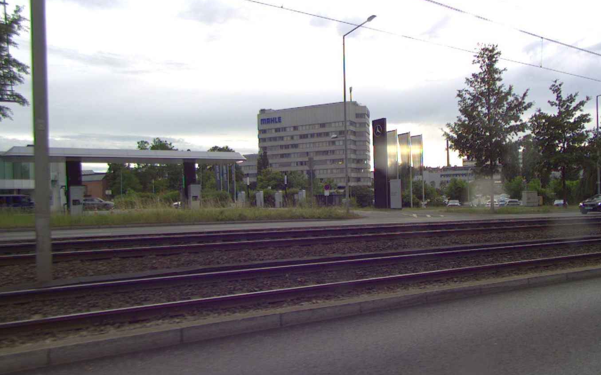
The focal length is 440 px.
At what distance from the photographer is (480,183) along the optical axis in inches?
1407

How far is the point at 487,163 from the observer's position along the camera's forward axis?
35.2 m

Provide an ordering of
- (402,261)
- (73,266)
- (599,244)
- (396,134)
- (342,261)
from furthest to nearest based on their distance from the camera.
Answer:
(396,134) → (599,244) → (402,261) → (342,261) → (73,266)

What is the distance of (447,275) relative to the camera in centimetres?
789

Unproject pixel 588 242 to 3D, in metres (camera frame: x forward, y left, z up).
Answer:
(12.85, -8.58, -1.56)

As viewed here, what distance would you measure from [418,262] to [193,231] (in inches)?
234

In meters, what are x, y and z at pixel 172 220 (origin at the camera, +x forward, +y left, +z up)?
(21.29, 6.17, -1.54)

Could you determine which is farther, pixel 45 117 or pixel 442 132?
pixel 442 132

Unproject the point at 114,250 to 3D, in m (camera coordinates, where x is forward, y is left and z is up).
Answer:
(8.38, 3.52, -1.15)

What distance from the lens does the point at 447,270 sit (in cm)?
799

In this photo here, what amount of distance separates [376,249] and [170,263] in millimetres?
4599

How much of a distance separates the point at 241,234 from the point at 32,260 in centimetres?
520

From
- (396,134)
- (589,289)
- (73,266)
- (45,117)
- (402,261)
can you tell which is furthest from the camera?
(396,134)

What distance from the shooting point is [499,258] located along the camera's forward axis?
9984 mm

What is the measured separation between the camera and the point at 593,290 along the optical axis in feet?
21.1

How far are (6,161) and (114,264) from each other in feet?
158

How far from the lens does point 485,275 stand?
7.01 meters

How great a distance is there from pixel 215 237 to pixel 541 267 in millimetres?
7259

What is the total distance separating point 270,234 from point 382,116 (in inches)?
1214

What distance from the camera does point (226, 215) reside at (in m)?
22.8

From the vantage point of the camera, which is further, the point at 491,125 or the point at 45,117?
the point at 491,125

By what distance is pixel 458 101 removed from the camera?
3809 centimetres

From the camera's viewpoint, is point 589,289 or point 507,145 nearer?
point 589,289
